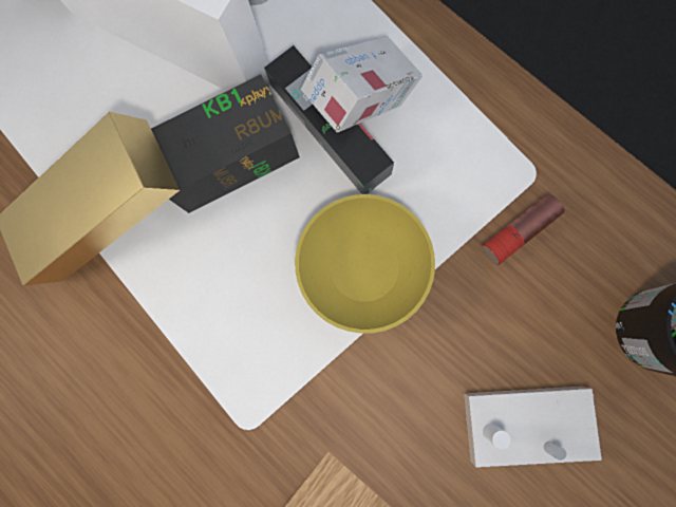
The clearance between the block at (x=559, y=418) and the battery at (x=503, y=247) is 102 millimeters.
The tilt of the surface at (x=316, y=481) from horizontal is 8°.
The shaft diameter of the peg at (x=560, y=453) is 9 millimeters.
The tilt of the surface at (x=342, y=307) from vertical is 44°.
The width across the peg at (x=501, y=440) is 13 millimeters.
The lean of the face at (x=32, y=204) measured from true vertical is 65°.
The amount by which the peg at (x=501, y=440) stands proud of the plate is 32 millimeters.
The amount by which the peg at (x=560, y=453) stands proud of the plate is 22 millimeters.
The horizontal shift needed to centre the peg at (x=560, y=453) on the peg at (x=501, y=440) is 45 millimeters.
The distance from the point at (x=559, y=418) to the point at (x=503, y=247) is 138 millimeters.
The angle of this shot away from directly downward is 9°.
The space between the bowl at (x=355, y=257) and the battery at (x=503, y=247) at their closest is 49 millimeters.
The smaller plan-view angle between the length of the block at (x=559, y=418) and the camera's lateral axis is 4°.
